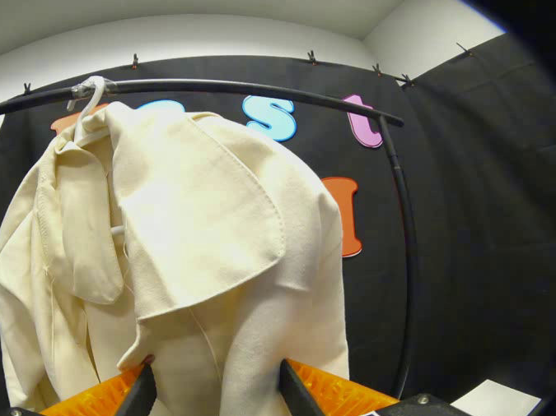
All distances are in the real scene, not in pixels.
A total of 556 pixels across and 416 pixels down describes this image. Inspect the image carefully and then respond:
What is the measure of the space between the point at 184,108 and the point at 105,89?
784mm

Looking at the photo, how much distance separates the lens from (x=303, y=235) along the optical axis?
132 millimetres

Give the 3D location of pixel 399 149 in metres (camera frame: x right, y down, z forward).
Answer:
(0.582, -0.320, 1.112)

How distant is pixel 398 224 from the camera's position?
1015mm

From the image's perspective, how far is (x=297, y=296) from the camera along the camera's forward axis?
0.13 metres

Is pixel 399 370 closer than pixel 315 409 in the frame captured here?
No

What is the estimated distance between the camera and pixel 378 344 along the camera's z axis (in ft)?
2.93

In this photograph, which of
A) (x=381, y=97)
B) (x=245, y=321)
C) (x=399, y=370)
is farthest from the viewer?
(x=381, y=97)

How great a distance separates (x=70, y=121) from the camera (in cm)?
79.8

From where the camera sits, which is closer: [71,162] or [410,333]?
[71,162]

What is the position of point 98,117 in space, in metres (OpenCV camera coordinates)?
(-0.153, -0.101, 0.186)

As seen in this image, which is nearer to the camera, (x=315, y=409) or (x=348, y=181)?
(x=315, y=409)

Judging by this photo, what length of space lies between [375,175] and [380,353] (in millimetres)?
821

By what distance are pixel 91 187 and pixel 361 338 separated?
104.1cm

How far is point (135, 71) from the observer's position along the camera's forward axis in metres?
0.95

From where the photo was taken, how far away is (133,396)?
3.08 inches

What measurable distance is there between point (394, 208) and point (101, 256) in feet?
3.50

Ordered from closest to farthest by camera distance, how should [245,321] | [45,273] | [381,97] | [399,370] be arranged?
[245,321], [45,273], [399,370], [381,97]

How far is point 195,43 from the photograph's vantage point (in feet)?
3.69

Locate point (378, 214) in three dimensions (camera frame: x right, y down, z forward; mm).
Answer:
(404, 19, 999)

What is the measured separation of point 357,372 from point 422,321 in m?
0.38

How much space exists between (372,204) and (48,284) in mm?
1030

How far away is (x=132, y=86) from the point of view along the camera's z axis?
0.24 m
